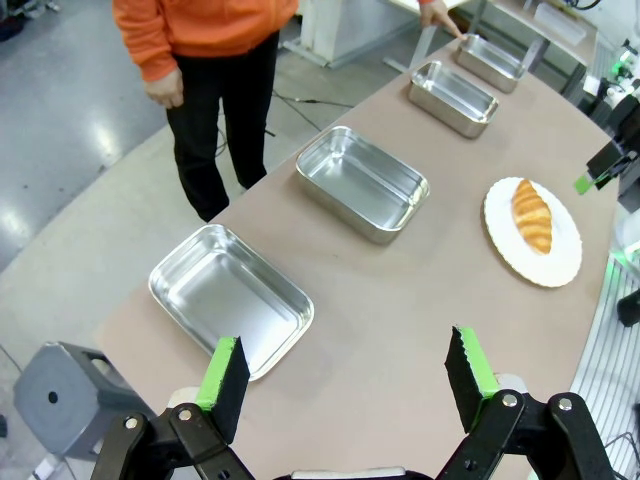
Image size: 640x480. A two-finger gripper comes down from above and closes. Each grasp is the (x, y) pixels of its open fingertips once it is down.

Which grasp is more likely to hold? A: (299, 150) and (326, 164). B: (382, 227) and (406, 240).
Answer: A

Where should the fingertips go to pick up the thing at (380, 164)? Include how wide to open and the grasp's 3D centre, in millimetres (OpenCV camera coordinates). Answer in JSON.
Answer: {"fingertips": [[396, 204], [425, 222]], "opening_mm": 53, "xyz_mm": [140, -49, 543]}

